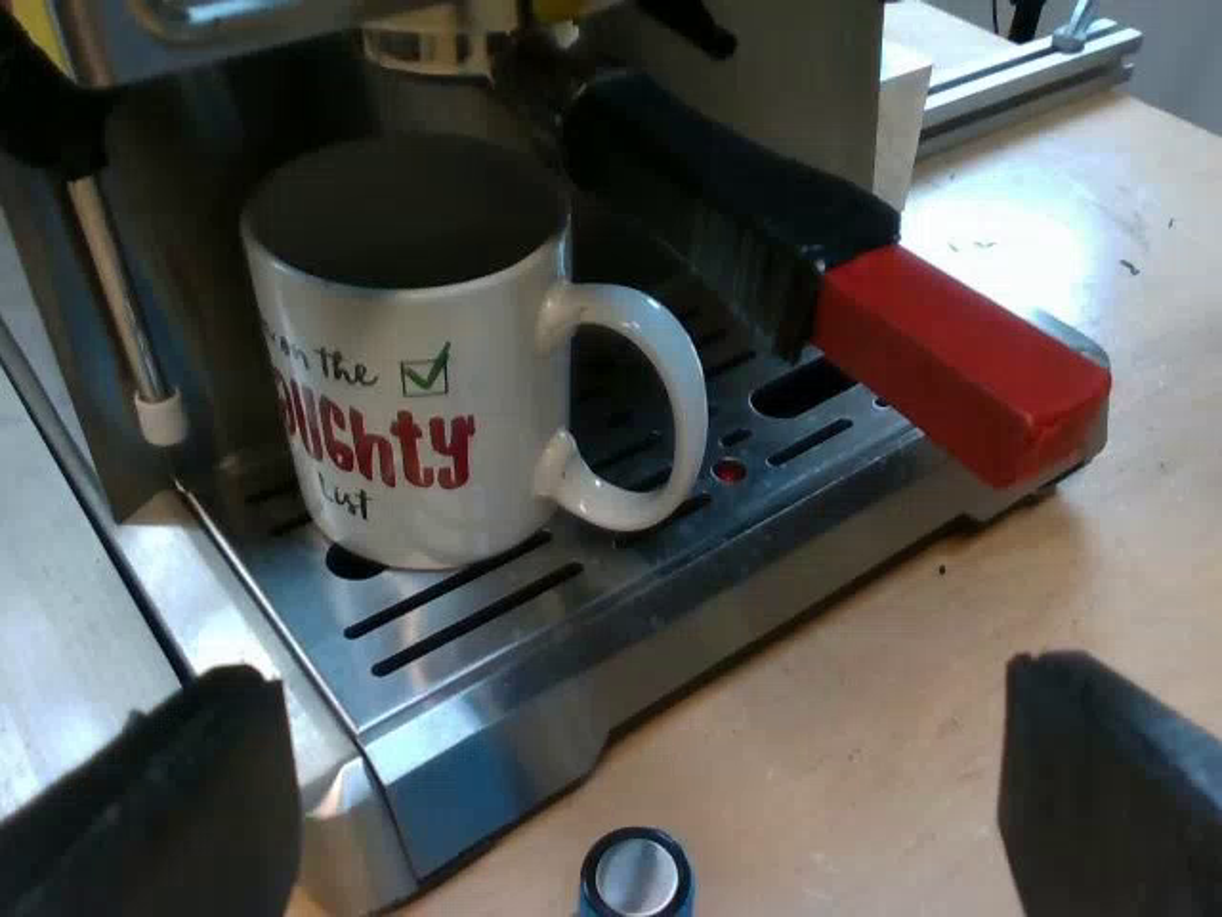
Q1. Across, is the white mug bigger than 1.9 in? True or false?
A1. True.

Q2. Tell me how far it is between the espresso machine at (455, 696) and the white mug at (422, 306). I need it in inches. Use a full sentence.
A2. Measured point to point, the espresso machine at (455, 696) and the white mug at (422, 306) are 3.9 in apart.

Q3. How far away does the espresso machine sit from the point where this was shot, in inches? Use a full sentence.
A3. The distance from the camera to the espresso machine comes out to 11.7 in.

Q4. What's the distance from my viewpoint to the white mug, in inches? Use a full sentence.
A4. Along the camera's viewing axis, the white mug is 10.5 in out.

